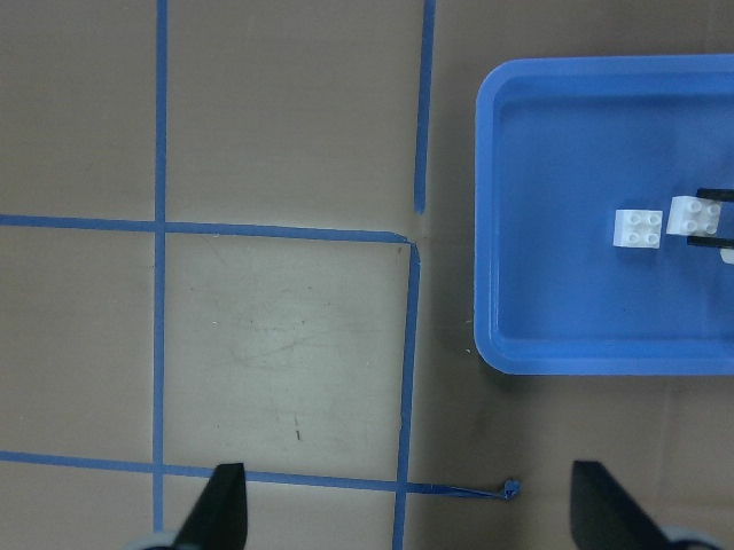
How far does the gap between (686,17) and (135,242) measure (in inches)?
20.95

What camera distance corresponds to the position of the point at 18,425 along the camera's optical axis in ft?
1.746

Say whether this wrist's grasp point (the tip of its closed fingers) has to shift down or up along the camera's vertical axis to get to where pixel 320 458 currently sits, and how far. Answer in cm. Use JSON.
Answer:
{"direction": "down", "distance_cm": 12.1}

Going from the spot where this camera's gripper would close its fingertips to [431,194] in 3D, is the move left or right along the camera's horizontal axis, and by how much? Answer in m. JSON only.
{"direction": "right", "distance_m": 0.042}

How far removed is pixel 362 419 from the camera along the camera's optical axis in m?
0.509

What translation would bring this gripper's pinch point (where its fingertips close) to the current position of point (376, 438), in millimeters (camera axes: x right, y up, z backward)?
(-7, -99, -349)

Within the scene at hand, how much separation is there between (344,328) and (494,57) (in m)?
0.278

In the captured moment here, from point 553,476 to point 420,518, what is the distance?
0.439 feet

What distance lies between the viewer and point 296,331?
1.653 feet

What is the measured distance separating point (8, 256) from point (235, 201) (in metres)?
0.233

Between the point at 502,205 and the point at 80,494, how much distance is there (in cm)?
50.6

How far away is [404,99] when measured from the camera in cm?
47.5

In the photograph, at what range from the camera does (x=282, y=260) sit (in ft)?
1.632

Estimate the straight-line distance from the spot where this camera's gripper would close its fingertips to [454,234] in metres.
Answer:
0.343

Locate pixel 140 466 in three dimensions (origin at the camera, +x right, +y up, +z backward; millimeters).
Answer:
(-231, -193, -529)

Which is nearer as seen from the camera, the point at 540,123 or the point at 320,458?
the point at 540,123

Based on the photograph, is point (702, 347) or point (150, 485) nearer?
point (702, 347)

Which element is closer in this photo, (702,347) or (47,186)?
(702,347)

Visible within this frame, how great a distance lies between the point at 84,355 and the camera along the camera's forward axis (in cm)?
52.0

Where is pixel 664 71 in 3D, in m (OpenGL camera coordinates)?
(0.236, 0.164, -0.427)

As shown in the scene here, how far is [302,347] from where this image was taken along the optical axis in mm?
505

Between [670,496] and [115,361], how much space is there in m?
0.547

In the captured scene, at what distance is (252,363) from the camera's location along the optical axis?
51.0 cm

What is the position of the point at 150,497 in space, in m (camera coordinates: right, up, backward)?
(-0.222, -0.225, -0.532)

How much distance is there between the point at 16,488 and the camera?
540 millimetres
